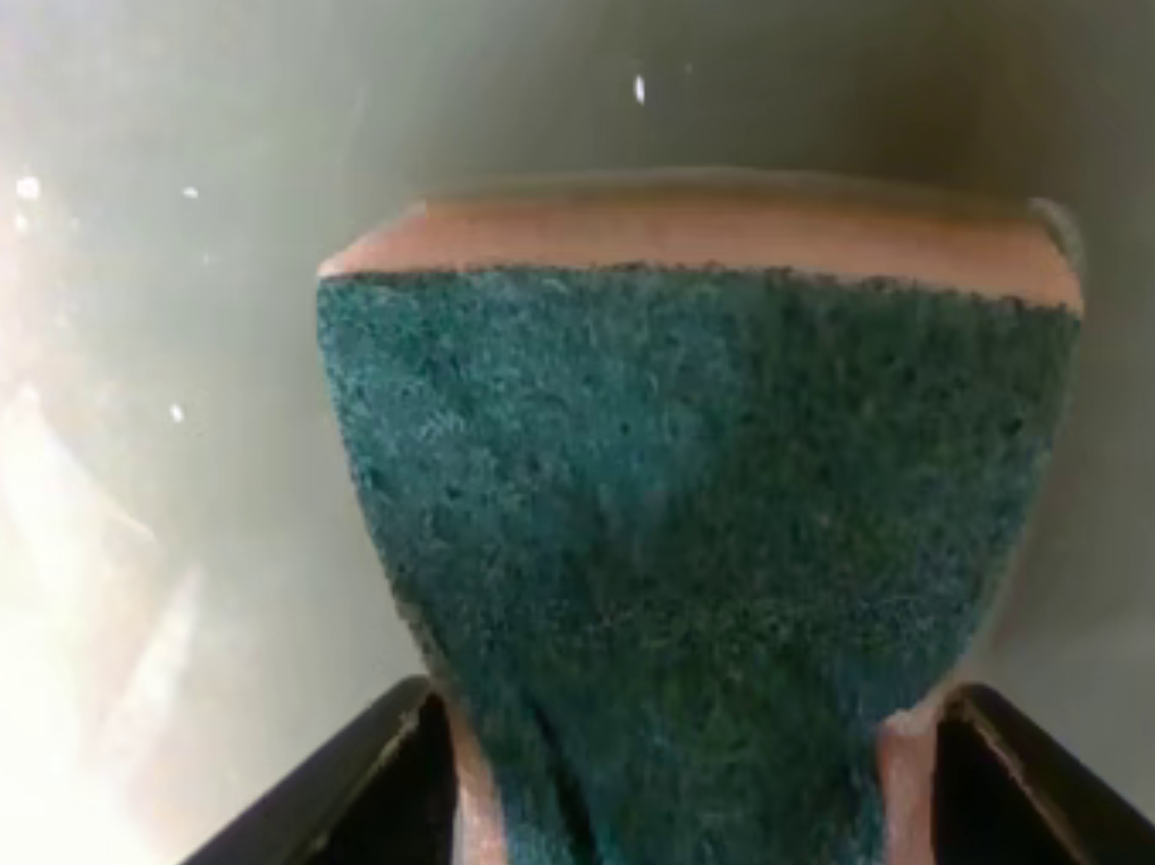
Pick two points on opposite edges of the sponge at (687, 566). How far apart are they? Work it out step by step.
Actual size ≈ 4.6 cm
Edge pixels: (385, 569), (1005, 563)
Apparent size = sqrt((1005 - 385)^2 + (569 - 563)^2) = 620 px
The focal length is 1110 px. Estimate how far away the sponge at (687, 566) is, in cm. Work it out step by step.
Depth = focal length * actual size / apparent size = 1110 * 4.6 / 620 = 8.2 cm
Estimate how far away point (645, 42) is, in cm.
9.5
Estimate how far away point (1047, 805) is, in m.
0.070
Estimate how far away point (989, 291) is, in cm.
7.5
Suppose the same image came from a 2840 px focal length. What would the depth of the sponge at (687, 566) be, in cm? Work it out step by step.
Depth = focal length * actual size / apparent size = 2840 * 4.6 / 620 = 21.1 cm
